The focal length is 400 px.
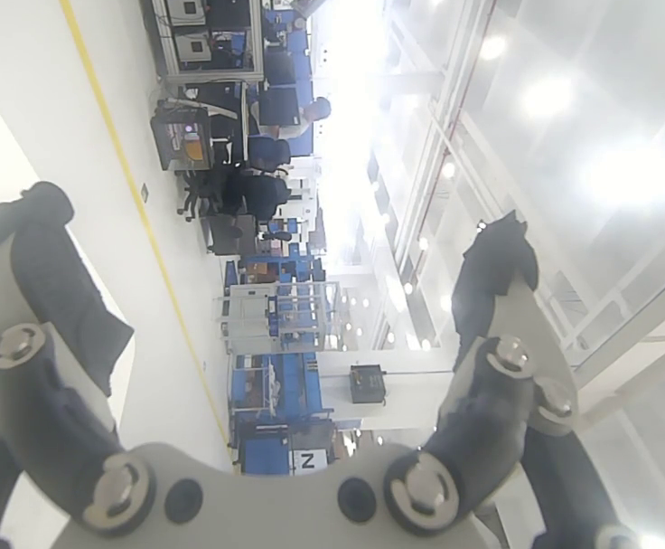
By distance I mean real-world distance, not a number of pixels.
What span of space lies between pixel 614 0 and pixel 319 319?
5.436 metres

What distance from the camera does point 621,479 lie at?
17.854 ft

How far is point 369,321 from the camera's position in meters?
8.172

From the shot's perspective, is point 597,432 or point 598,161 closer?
point 598,161

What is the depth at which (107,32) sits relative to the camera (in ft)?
6.654

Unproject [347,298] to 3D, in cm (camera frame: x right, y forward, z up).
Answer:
(20.7, 790.2, -38.3)

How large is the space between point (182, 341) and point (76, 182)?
221.5 centimetres

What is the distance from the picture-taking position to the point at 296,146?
13.518ft

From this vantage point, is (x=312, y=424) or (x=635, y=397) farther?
(x=312, y=424)

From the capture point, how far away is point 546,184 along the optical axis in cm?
583.4

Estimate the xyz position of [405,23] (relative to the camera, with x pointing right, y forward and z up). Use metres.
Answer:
(1.192, 6.387, 4.243)

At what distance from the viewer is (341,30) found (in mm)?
5766

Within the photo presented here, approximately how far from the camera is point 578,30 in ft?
15.492

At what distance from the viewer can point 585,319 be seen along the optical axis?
5.908m

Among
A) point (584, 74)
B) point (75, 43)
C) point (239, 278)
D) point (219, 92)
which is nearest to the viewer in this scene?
point (75, 43)

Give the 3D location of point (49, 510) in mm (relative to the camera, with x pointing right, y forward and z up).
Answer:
(-405, 579, -327)

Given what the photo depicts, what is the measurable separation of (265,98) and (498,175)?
4590mm

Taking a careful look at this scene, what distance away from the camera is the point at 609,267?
5.317 meters

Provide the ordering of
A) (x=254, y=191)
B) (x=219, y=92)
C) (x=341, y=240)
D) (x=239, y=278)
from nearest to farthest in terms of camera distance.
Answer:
1. (x=219, y=92)
2. (x=254, y=191)
3. (x=239, y=278)
4. (x=341, y=240)

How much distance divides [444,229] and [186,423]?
582.4cm

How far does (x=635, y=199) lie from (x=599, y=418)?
277.4 centimetres

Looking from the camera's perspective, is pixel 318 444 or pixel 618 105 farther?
pixel 318 444

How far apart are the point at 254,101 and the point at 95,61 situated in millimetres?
1514
